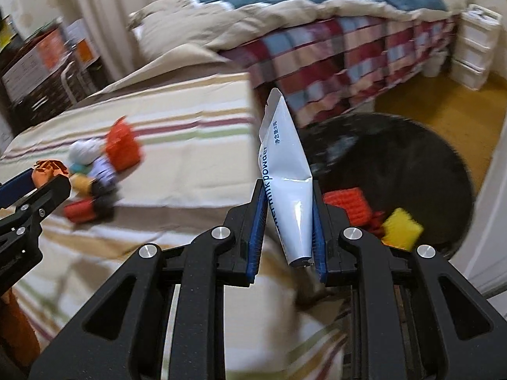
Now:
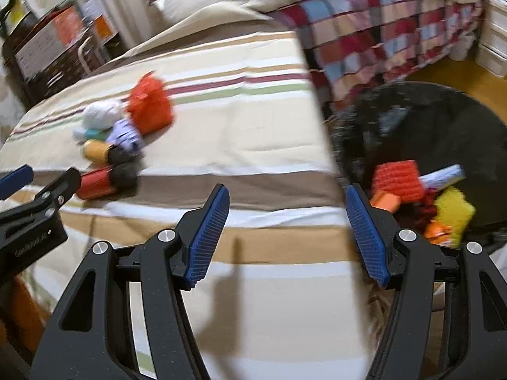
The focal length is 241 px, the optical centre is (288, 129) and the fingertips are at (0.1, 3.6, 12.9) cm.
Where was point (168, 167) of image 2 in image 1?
[136, 199]
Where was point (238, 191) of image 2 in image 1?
[186, 220]
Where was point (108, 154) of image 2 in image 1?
[91, 187]
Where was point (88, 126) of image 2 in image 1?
[74, 161]
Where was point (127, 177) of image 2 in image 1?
[106, 207]
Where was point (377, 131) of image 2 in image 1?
[325, 161]
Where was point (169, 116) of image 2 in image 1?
[137, 156]
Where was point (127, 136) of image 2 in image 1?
[105, 174]
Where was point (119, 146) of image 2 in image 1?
[99, 181]
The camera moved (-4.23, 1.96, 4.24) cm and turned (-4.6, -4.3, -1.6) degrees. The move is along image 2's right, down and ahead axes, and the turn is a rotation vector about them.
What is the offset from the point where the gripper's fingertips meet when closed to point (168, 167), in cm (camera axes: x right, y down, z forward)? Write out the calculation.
Match in image 1: (136, 199)
Lens distortion: too large to triangulate
Depth ≈ 17.7 cm
Right of the camera ≈ -9.7 cm
Down from the camera ≈ 3.1 cm
Offset = (right, down, depth) - fingertips = (-9.7, 3.1, 17.7) - (0.1, 3.6, 12.9) = (-9.8, -0.5, 4.8) cm
Would closing now pinch that exact spot? no
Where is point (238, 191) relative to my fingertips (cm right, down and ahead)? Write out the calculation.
Match in image 1: (186, 220)
Lens distortion: too large to triangulate
Depth ≈ 15.4 cm
Right of the camera ≈ -3.3 cm
Down from the camera ≈ 4.2 cm
Offset = (right, down, depth) - fingertips = (-3.3, 4.2, 15.4) - (0.1, 3.6, 12.9) = (-3.4, 0.6, 2.5) cm
Would closing now pinch that exact spot? no
